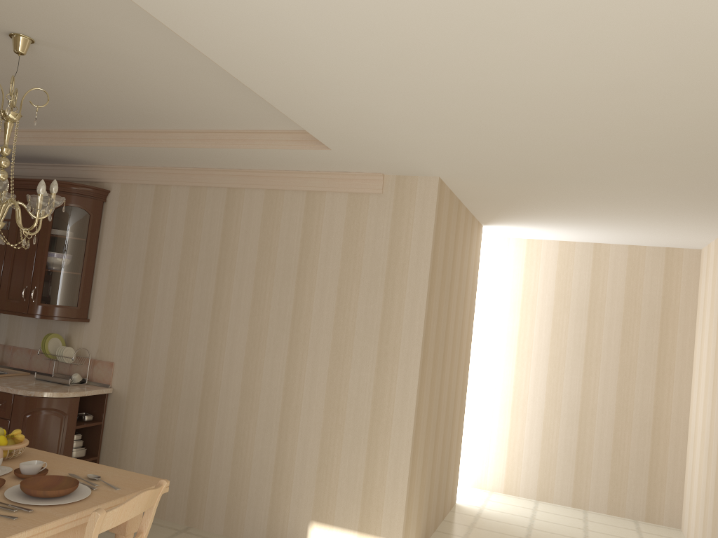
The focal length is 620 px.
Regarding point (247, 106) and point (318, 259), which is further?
point (318, 259)

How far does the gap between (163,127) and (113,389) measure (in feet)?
6.58

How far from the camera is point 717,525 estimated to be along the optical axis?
13.8ft

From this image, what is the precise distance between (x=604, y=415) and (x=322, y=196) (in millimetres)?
3515

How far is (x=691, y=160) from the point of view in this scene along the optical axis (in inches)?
118

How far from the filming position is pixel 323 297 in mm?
4114

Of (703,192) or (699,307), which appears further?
(699,307)

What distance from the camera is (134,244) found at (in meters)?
4.67

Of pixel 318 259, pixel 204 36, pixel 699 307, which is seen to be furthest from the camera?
pixel 699 307

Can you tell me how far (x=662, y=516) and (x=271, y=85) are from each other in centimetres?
519

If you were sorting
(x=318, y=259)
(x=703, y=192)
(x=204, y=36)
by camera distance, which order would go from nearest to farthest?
(x=204, y=36) < (x=703, y=192) < (x=318, y=259)

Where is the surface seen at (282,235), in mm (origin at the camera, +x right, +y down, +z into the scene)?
(-526, -233, 4262)

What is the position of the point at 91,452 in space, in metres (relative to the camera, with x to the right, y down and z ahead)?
(-1.97, 1.35, 4.57)

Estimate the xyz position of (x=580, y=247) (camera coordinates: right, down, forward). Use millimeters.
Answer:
(2142, -206, 6001)

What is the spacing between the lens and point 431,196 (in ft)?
12.9

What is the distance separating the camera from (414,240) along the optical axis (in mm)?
3943

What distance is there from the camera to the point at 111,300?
469 centimetres

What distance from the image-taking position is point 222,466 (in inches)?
167

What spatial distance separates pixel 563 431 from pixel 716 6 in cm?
489

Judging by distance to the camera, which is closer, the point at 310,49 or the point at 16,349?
the point at 310,49

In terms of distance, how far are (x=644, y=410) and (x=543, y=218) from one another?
214 cm

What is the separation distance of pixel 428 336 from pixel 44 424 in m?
2.61

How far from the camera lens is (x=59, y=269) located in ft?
15.0
